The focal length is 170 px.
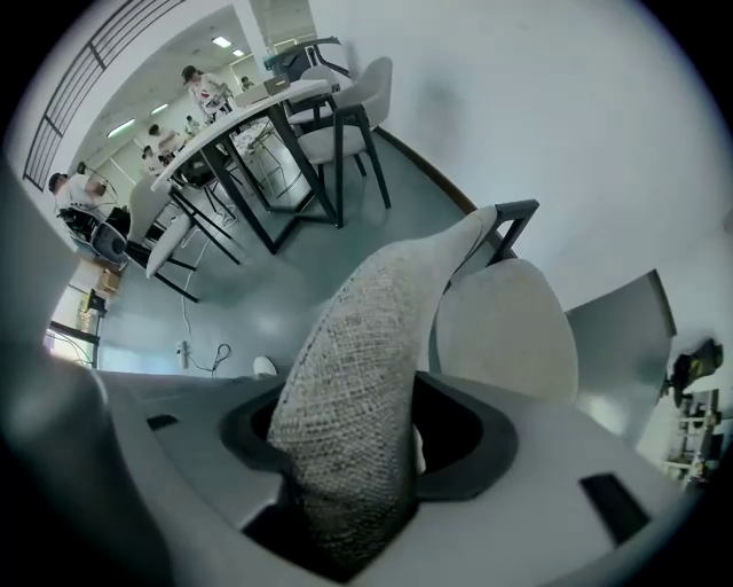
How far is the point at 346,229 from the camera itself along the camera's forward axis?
100.6cm

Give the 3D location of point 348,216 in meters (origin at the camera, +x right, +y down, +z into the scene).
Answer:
(-0.114, -0.469, 1.045)

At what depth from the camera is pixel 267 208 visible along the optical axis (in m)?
1.125

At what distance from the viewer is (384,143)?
135.4 cm

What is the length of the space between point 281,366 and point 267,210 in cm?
110.9

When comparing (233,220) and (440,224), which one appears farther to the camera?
(233,220)

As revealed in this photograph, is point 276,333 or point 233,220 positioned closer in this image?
point 276,333

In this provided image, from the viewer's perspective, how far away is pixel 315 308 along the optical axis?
855mm

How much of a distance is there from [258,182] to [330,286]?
139.0 cm

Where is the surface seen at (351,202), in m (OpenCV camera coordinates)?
(-0.105, -0.590, 1.089)

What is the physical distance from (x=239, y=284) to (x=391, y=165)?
1415mm

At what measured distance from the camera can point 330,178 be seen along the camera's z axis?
3.928ft

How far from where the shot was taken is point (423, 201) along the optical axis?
1029mm

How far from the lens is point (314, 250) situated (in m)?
0.981

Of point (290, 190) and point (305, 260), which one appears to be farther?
point (290, 190)

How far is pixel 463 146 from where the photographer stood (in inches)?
27.84

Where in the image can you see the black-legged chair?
(355, 377)

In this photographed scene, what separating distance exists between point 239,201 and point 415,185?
1.086m
